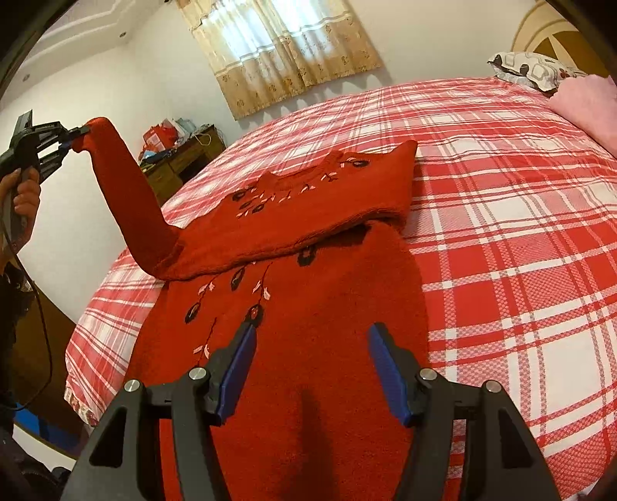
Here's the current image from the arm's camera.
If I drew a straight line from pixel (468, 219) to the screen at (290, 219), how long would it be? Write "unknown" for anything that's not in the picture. unknown
